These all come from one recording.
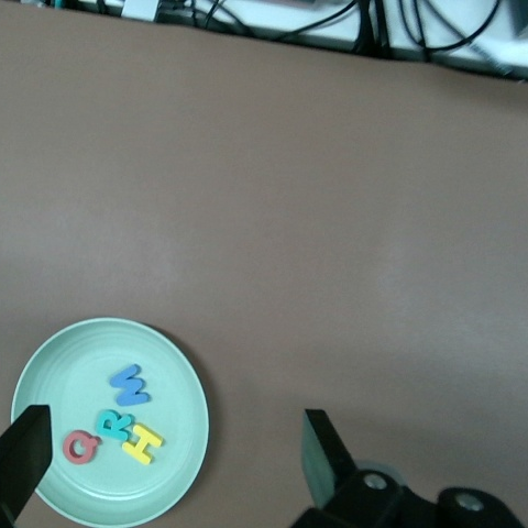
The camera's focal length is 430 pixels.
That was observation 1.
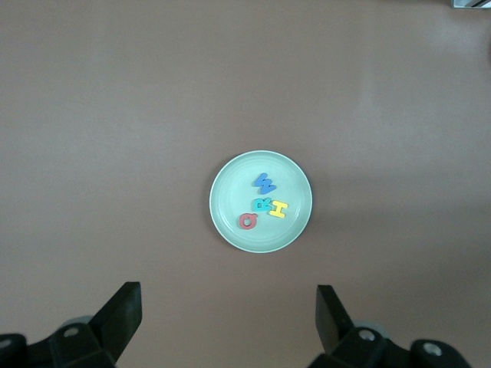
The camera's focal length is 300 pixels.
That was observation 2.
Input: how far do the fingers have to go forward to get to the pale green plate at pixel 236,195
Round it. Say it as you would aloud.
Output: seventeen inches
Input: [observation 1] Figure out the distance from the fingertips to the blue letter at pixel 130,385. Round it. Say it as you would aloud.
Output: eleven inches
